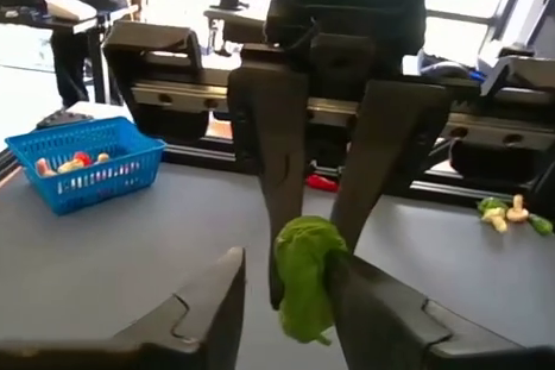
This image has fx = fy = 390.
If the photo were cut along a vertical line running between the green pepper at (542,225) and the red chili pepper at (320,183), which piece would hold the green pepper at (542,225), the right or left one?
right
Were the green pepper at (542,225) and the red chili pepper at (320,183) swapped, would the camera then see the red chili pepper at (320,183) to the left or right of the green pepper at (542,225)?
right
